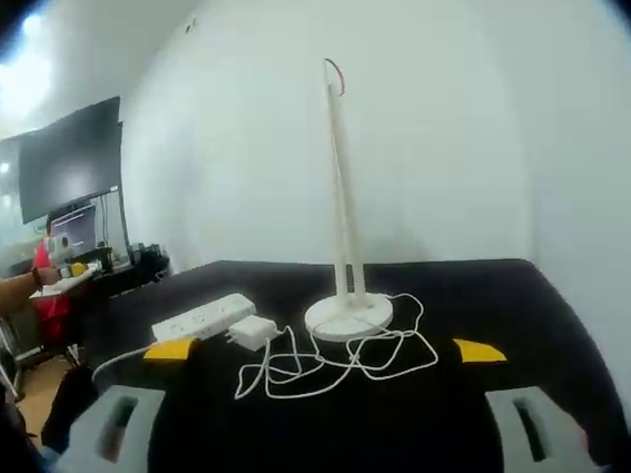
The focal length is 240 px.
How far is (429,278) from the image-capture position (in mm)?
468

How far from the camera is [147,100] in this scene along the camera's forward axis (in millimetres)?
1350

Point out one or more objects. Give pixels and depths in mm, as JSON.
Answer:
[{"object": "white desk lamp", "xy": [346, 245], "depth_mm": 365}, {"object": "black table", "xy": [502, 289], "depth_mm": 332}]

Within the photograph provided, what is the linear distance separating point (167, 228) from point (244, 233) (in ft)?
2.66

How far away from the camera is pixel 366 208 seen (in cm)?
64.4

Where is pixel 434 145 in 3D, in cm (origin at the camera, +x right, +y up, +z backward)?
(30.0, 23.3, -50.9)

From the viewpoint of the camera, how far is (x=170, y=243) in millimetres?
1350

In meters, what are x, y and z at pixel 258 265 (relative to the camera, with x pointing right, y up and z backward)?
(-0.207, -0.105, -0.833)

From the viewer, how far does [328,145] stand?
0.34 meters

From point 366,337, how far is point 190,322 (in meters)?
0.30

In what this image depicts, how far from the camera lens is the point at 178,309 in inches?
19.27

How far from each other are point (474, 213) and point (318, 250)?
18.99 inches

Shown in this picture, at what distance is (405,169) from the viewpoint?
564mm

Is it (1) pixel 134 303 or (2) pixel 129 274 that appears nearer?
(1) pixel 134 303

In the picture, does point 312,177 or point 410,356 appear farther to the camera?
point 312,177

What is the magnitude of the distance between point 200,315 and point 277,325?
0.479 ft

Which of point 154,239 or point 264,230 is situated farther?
point 154,239

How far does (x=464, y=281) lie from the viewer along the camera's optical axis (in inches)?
16.31
